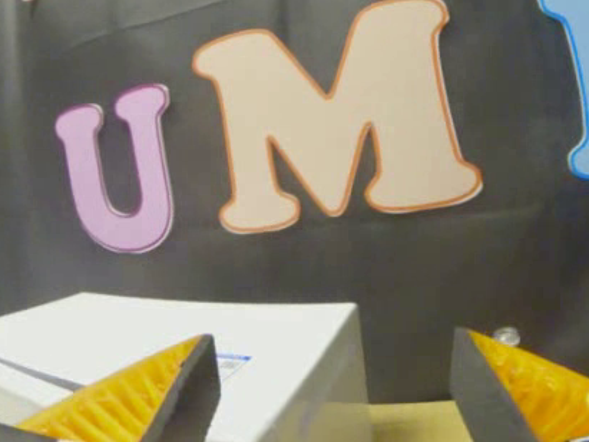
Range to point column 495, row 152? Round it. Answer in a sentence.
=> Point column 495, row 152 sits 53 cm from the camera.
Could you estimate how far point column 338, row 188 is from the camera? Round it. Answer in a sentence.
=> From where the picture was taken, point column 338, row 188 is about 61 cm away.
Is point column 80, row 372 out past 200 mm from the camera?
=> Yes.
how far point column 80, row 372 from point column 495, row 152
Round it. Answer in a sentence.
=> A straight line from point column 80, row 372 to point column 495, row 152 would be 53 cm long.
